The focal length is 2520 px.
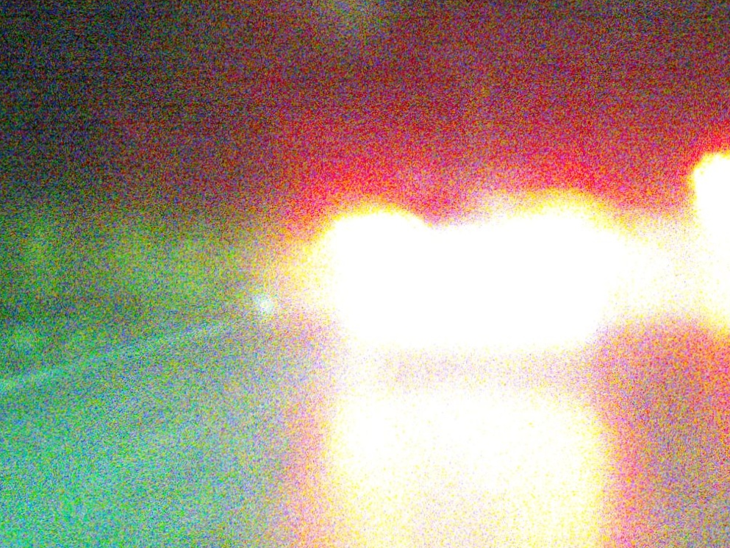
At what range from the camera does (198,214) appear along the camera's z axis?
3961 cm

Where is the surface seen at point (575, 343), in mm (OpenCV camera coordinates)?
(1371, 450, 16383)

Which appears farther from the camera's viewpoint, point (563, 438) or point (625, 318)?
point (625, 318)

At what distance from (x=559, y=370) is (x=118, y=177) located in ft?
62.0

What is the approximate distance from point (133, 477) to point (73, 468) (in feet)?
1.16

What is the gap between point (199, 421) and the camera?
14112 millimetres

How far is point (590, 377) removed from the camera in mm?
16480

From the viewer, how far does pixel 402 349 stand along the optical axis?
1643cm

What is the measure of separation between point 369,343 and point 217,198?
929 inches

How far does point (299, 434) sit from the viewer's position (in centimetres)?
1401

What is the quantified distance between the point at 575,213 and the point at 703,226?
22016mm

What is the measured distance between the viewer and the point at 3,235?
34557mm

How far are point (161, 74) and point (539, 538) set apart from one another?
85.1ft

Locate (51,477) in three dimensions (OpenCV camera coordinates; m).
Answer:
(-1.46, 0.94, 11.76)

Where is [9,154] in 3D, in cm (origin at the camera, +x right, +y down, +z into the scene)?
(-456, -153, 3225)

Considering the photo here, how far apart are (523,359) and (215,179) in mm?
24471

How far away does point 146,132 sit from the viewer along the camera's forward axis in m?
34.6

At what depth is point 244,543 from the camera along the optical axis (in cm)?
995

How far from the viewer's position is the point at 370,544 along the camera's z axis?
977 cm

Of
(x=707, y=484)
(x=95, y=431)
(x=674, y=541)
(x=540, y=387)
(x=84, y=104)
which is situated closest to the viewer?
(x=674, y=541)

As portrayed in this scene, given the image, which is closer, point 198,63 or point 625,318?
point 625,318

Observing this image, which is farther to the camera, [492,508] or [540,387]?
[540,387]

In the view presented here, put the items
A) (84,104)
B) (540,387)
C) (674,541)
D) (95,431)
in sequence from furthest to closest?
1. (84,104)
2. (540,387)
3. (95,431)
4. (674,541)
